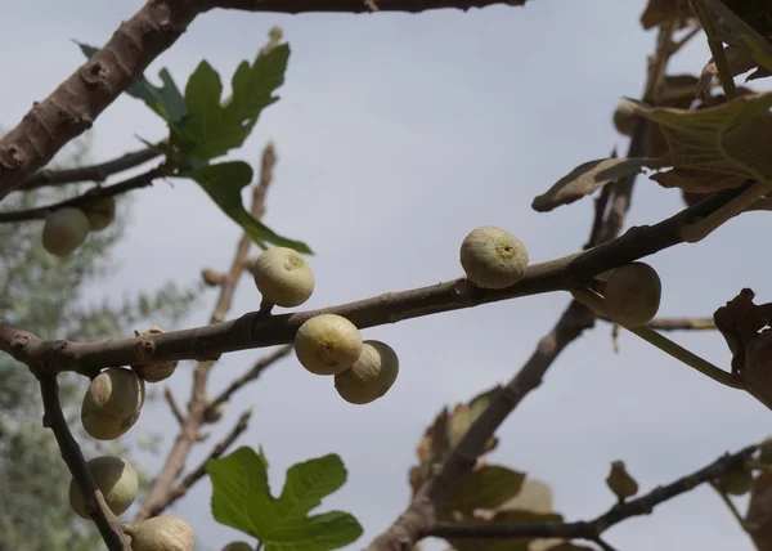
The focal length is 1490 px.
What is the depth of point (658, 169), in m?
0.67
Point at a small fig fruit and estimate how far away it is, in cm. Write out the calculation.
Position in the image: (493, 258)
Opposite edges: (461, 245), (524, 270)
Apparent span = √((524 − 461)² + (270 − 245)²) = 68 px
True span ≈ 3.0 cm
Distance from the camera = focal length × true span / apparent span = 1490 × 3.0 / 68 = 65.7 cm
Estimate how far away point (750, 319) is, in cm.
67.6
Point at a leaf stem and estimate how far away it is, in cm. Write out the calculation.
Position in the image: (661, 341)
Opposite edges: (571, 290), (743, 388)
Apparent span = √((743 − 571)² + (388 − 290)²) = 198 px
True span ≈ 8.9 cm
Distance from the camera = focal length × true span / apparent span = 1490 × 8.9 / 198 = 67.0 cm
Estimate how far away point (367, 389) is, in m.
0.71
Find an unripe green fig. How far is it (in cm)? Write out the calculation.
Position in the image: (112, 403)
Opposite edges: (93, 437), (130, 370)
Apparent span = √((130 − 93)² + (437 − 370)²) = 77 px
True span ≈ 3.7 cm
Distance from the camera = focal length × true span / apparent span = 1490 × 3.7 / 77 = 71.6 cm
